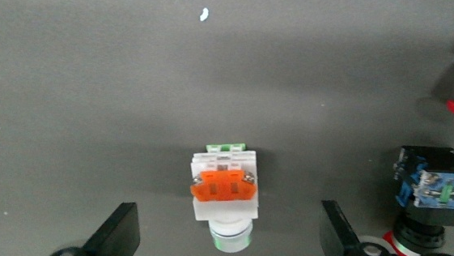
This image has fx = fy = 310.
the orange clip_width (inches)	0.7
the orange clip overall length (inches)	1.4
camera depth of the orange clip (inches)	7.1
